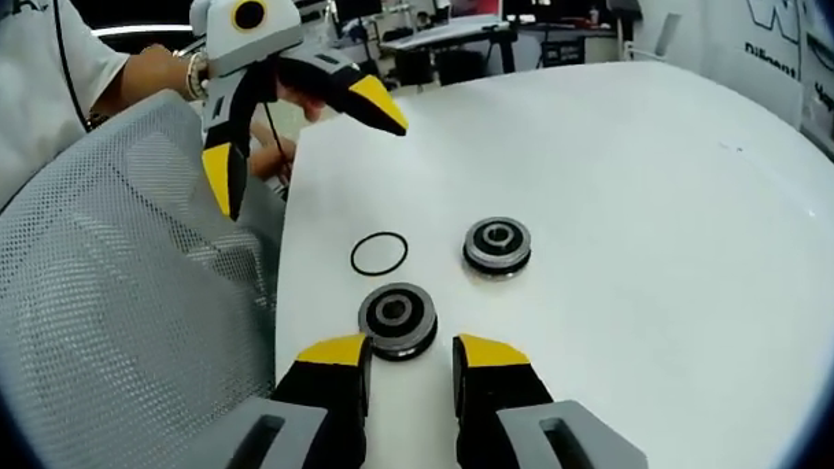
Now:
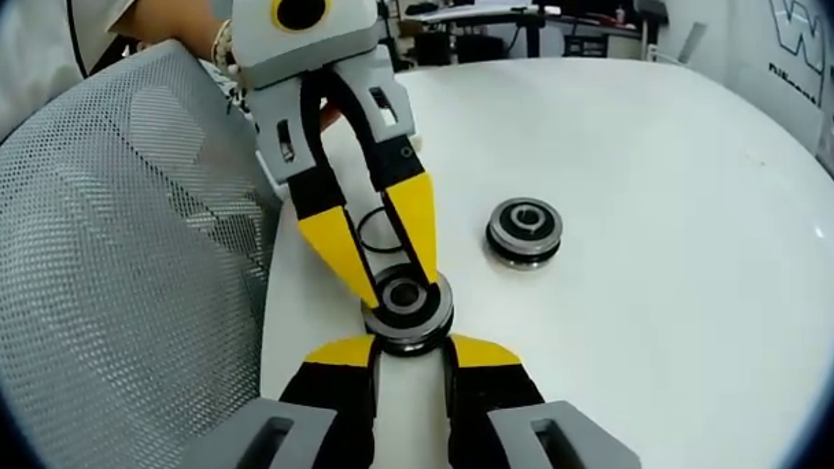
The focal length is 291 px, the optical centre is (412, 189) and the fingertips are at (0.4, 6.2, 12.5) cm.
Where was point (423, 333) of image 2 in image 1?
[413, 340]
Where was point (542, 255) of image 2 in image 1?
[515, 266]
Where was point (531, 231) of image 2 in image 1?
[502, 246]
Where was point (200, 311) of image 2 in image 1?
[216, 338]
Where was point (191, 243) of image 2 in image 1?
[202, 277]
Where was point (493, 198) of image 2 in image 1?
[468, 218]
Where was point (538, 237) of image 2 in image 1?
[509, 252]
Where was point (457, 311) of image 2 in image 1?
[441, 320]
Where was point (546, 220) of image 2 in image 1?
[515, 235]
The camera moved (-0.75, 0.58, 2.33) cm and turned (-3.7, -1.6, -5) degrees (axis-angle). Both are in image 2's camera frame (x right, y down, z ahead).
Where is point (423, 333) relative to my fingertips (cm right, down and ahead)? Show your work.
Same point in image 1: (413, 340)
Lens distortion: too large to triangulate
Estimated depth ≈ 10.9 cm
Right of the camera ≈ 0.4 cm
Down from the camera ≈ 5.9 cm
From the fingertips = (right, down, depth) - fingertips = (0.4, 5.9, 10.9) - (0.4, 6.2, 12.5) = (0.0, -0.3, -1.6) cm
Between the fingers? yes
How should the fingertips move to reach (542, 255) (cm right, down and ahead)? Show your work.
Same point in image 1: (515, 266)
Lens distortion: too large to triangulate
Estimated depth ≈ 13.9 cm
Right of the camera ≈ 6.8 cm
Down from the camera ≈ 3.5 cm
From the fingertips = (right, down, depth) - fingertips = (6.8, 3.5, 13.9) - (0.4, 6.2, 12.5) = (6.4, -2.7, 1.4) cm
Between the fingers? no
